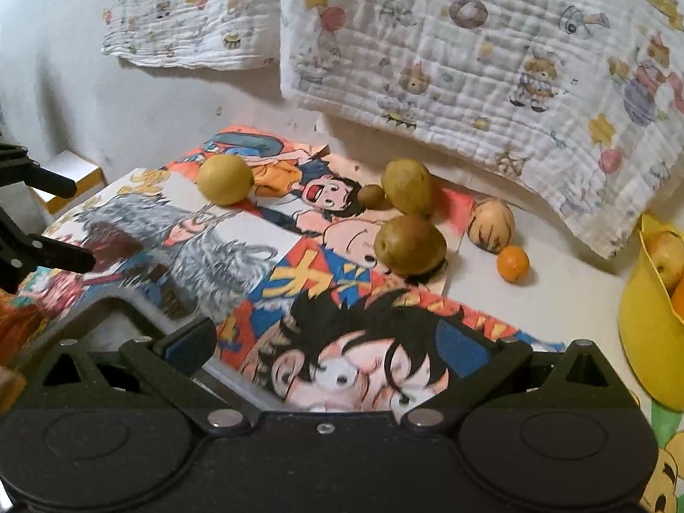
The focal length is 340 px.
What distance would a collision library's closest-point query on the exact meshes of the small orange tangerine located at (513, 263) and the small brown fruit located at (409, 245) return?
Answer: About 6.4 centimetres.
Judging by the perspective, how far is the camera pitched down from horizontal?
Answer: About 44 degrees.
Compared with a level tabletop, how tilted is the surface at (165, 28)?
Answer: About 90 degrees.
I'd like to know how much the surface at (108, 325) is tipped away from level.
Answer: About 2 degrees.
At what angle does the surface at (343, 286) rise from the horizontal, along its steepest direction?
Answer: About 0 degrees.
